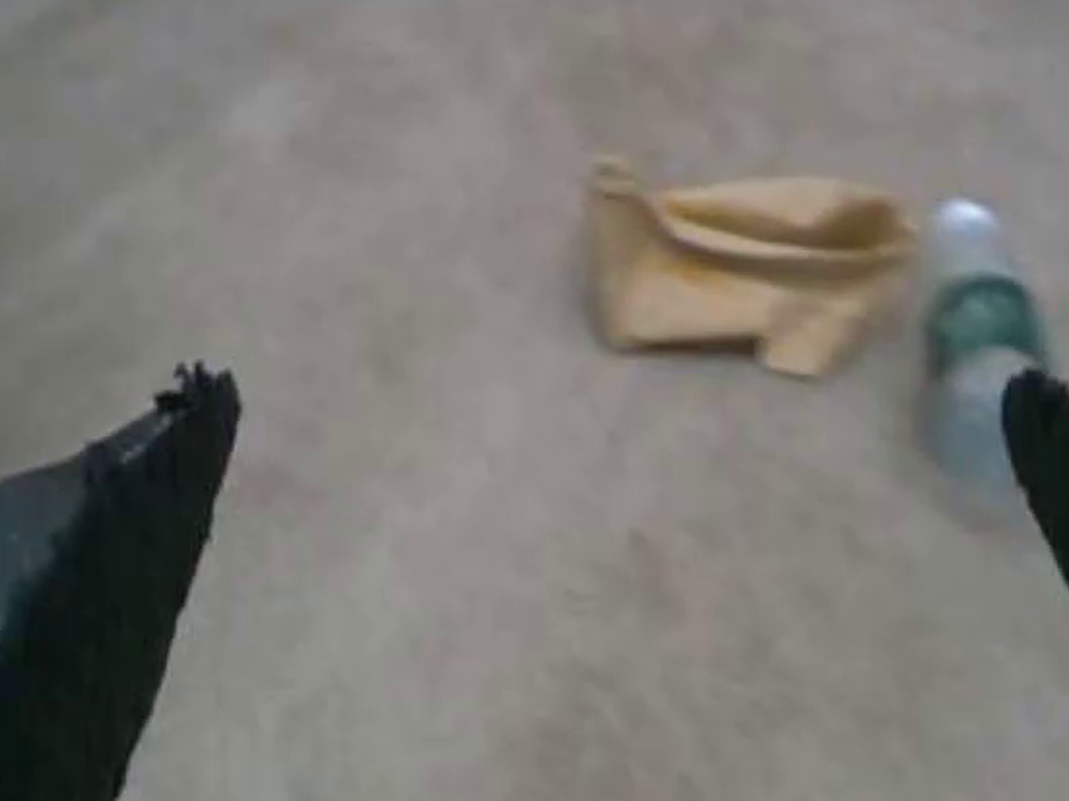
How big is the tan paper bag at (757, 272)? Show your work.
Physical size ≈ 17.6 cm
Edge pixels: (593, 257), (898, 285)
Apparent size = √((898 - 593)² + (285 - 257)²) = 306 px
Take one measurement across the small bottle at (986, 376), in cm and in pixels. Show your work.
Physical size ≈ 14.9 cm
Edge pixels: (982, 205), (989, 490)
Apparent size = √((989 - 982)² + (490 - 205)²) = 285 px
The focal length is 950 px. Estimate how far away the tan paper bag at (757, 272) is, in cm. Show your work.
Distance from the camera = focal length × physical size / apparent size = 950 × 17.6 / 306 = 54.6 cm
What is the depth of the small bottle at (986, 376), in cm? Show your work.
Distance from the camera = focal length × physical size / apparent size = 950 × 14.9 / 285 = 49.7 cm
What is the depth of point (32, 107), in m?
0.672
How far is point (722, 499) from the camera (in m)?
0.478
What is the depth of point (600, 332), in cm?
55.3
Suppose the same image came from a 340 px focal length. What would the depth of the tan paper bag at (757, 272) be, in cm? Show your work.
Distance from the camera = focal length × physical size / apparent size = 340 × 17.6 / 306 = 19.6 cm
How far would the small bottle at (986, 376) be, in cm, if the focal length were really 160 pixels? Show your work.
Distance from the camera = focal length × physical size / apparent size = 160 × 14.9 / 285 = 8.4 cm
